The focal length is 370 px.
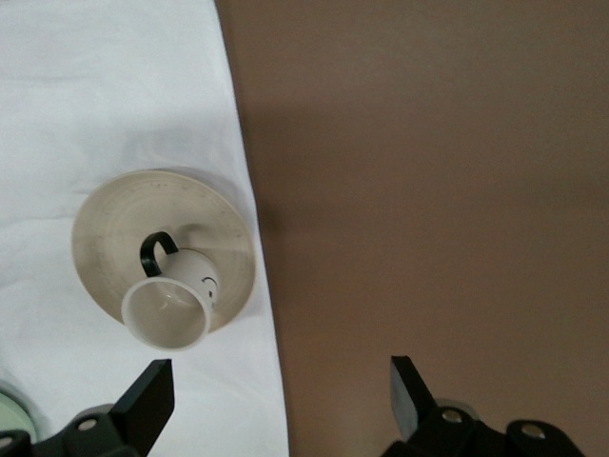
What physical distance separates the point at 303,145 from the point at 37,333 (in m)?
0.458

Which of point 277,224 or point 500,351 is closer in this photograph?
point 277,224

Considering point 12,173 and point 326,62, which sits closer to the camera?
point 326,62

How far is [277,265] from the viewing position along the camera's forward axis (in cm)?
48.2

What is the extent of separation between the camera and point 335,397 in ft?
1.822

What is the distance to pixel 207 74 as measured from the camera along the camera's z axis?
40.3 cm

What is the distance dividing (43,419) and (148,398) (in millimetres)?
618

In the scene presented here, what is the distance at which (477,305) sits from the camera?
1.629ft

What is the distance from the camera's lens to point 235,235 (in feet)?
1.498

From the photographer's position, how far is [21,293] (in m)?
0.496

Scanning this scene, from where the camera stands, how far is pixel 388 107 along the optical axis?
41.3cm

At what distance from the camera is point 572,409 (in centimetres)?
55.5

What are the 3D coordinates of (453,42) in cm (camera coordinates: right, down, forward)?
(15.6, -20.0, 38.9)

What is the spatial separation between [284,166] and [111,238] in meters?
0.235

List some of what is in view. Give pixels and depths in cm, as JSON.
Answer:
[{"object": "gray plate", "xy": [110, 228], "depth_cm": 45.5}, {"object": "white mug", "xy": [172, 309], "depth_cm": 48.6}]

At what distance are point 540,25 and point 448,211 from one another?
0.709 feet

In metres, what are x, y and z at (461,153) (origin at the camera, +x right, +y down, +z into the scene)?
(0.181, -0.089, 0.429)
